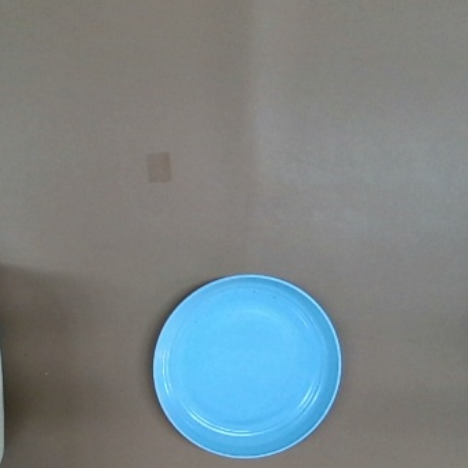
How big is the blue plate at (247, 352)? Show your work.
Actual size ≈ 19.7 cm
Edges: (153, 366), (340, 366)
Size in the image = 340 - 153 = 187 px
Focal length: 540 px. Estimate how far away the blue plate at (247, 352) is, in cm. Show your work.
Distance = focal length · actual size / size in the image = 540 · 19.7 / 187 = 56.9 cm
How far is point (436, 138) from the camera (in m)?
0.555
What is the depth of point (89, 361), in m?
0.578
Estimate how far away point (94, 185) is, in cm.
55.1
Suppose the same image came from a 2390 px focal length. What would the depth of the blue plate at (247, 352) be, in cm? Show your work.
Distance = focal length · actual size / size in the image = 2390 · 19.7 / 187 = 251.8 cm
